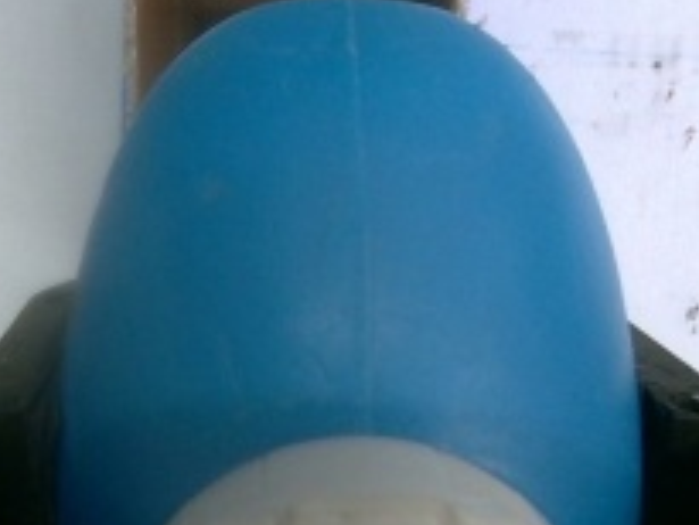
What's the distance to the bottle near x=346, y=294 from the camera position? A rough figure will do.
The bottle near x=346, y=294 sits about 70 mm away.
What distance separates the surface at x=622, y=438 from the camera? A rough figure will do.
80 mm, roughly.
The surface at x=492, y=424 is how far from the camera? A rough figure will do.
That's 70 mm.
